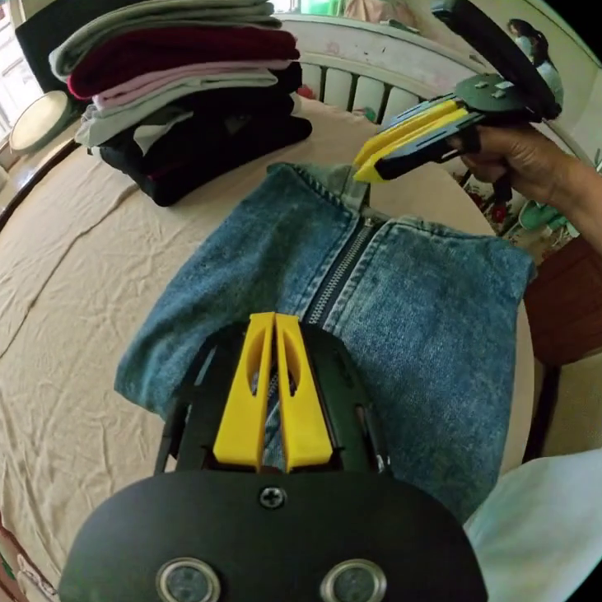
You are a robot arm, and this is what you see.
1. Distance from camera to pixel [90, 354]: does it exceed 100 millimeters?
Yes
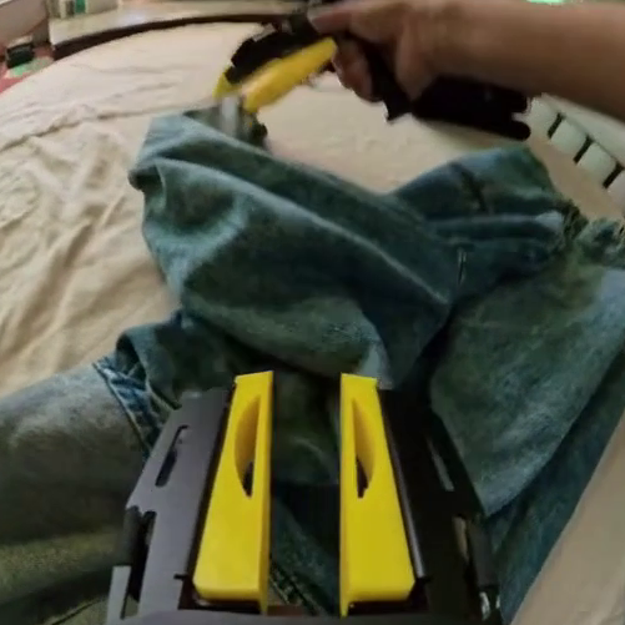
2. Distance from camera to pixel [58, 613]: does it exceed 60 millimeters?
Yes
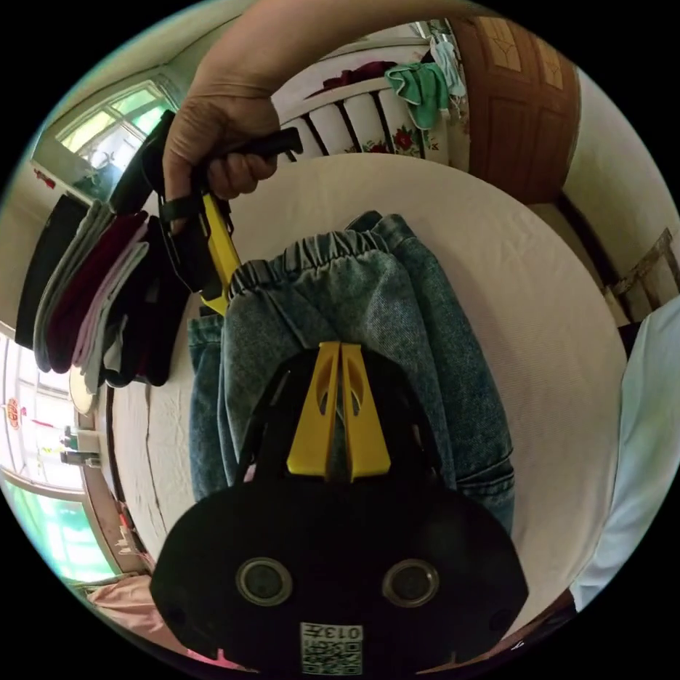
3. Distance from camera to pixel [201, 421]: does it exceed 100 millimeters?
Yes
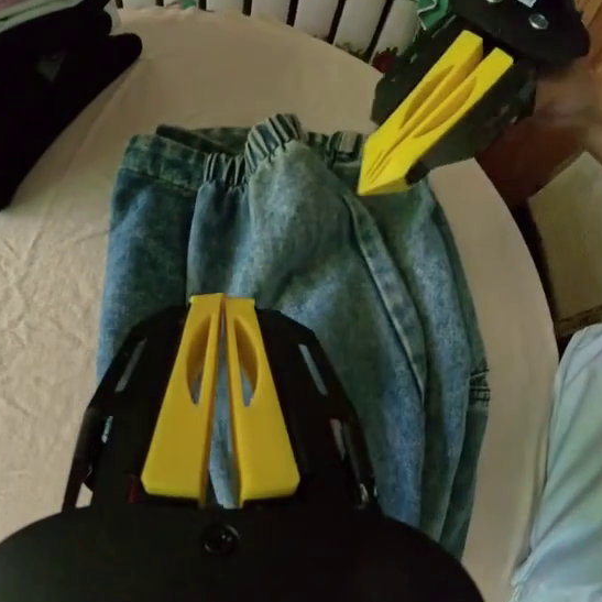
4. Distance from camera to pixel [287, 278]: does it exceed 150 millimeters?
Yes
